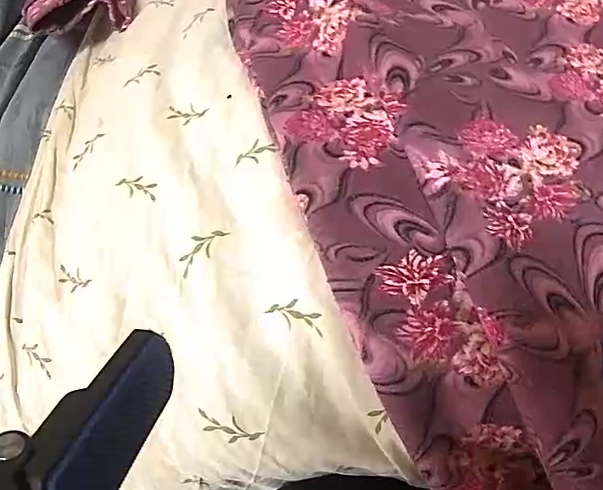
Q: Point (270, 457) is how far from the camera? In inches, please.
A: 8.2
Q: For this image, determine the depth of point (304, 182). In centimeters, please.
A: 21.7
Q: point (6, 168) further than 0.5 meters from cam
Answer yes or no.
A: No.
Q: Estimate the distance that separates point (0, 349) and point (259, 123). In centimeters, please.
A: 18.4
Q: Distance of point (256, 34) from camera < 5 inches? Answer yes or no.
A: No.
